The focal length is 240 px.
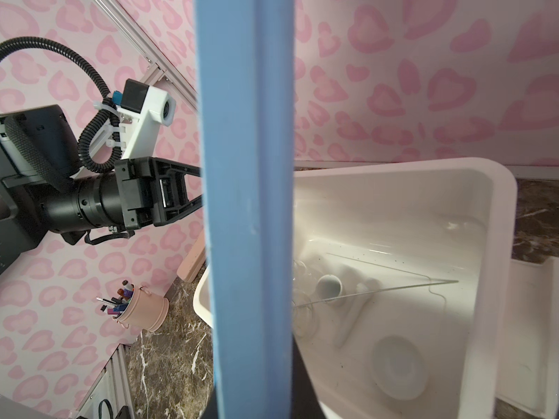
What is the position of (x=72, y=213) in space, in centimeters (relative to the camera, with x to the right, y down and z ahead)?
(-21.7, 0.4, 22.8)

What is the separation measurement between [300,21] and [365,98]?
161mm

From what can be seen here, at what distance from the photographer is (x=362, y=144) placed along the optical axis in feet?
1.707

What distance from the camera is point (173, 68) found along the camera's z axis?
666mm

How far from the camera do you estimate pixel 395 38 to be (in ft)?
1.085

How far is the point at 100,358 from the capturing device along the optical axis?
2.269ft

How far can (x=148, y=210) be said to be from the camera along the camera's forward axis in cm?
23.4

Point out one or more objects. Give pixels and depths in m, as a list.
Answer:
- small white cup [329, 286]: 0.383 m
- shallow round dish [398, 366]: 0.291 m

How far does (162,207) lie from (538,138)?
478 mm

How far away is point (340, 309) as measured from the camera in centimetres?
38.7

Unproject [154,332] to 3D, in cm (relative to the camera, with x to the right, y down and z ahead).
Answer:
(-36.2, 33.2, 64.6)

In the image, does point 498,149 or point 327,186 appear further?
point 498,149

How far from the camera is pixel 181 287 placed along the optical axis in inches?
27.11

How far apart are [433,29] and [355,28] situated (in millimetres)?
98

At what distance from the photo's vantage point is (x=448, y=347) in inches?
11.55

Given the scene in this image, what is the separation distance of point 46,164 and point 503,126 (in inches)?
21.66

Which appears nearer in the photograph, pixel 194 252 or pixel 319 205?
pixel 319 205

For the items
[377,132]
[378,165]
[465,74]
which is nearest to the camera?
[378,165]
